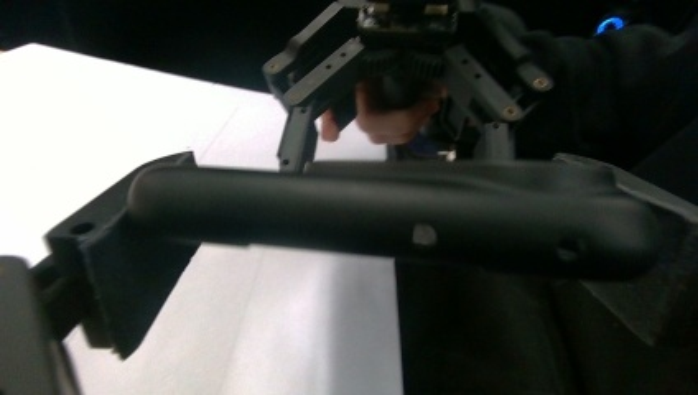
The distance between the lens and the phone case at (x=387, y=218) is 57 mm.
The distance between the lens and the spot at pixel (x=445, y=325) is 274 mm.
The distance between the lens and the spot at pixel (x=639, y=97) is 298 mm.
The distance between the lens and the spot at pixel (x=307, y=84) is 168 mm.
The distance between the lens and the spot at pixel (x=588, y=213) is 54 mm.
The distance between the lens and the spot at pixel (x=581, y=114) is 309 mm.
